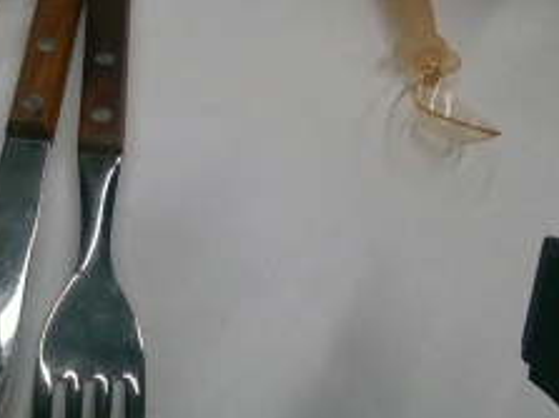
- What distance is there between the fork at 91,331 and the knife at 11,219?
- 3.8cm
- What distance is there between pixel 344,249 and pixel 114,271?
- 6.6cm
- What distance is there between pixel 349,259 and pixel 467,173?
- 6.1cm
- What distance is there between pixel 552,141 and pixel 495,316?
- 8.9cm
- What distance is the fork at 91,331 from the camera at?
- 12.3cm
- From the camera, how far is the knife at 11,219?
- 13.4cm
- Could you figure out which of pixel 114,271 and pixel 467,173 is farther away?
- pixel 467,173
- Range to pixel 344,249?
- 16.0cm
